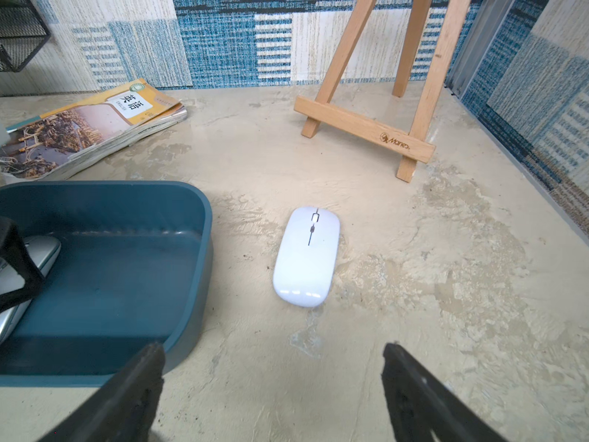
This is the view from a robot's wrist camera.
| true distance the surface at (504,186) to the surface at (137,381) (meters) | 0.439 |
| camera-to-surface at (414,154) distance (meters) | 0.309 |
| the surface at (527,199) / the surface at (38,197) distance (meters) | 0.575 |
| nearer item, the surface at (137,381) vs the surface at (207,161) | surface at (137,381) |
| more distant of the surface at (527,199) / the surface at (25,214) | surface at (527,199) |
